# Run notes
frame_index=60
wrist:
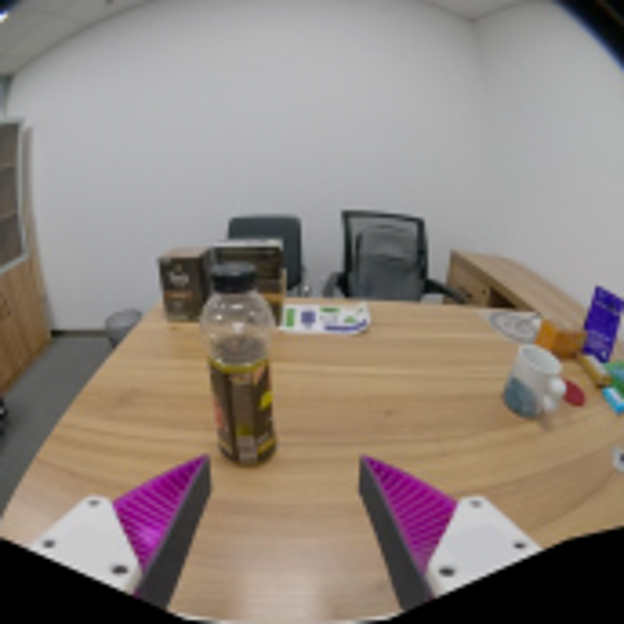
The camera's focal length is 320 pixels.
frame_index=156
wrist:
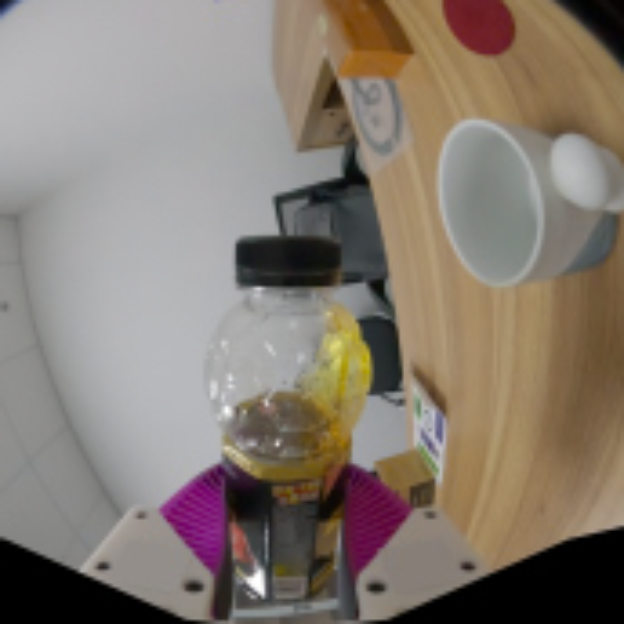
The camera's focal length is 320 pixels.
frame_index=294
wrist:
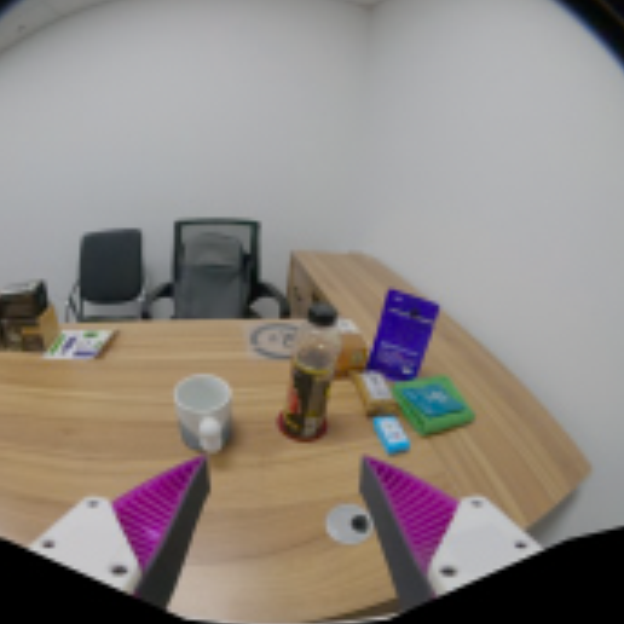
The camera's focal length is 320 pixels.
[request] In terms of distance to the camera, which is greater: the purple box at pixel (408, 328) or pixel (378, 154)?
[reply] pixel (378, 154)
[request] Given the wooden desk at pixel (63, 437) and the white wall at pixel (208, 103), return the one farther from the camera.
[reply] the white wall
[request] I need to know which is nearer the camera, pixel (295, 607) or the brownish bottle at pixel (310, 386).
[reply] pixel (295, 607)
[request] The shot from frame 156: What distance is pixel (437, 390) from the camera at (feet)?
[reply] 1.5 ft
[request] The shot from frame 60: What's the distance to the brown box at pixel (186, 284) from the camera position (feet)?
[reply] 2.1 ft
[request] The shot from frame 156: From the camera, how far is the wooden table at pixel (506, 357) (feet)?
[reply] 0.9 ft
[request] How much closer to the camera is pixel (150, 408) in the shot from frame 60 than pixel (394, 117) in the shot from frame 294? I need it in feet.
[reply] 3.3 ft
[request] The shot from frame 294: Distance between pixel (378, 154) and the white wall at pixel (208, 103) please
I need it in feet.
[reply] 3.2 ft
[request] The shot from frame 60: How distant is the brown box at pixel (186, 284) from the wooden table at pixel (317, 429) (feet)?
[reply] 1.4 ft
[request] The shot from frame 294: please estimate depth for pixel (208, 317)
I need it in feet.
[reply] 4.4 ft
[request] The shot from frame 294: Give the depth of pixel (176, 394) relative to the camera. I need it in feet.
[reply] 1.4 ft
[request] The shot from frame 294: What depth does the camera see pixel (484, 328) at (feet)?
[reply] 3.2 ft
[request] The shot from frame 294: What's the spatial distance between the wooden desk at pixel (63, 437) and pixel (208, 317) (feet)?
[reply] 3.2 ft
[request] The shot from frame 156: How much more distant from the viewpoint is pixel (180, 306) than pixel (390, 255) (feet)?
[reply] 3.3 ft
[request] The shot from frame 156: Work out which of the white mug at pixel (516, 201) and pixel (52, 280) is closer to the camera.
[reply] the white mug at pixel (516, 201)
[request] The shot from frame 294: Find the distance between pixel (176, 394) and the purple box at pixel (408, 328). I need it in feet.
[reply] 1.6 ft
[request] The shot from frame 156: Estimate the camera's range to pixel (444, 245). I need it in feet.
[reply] 1.1 ft
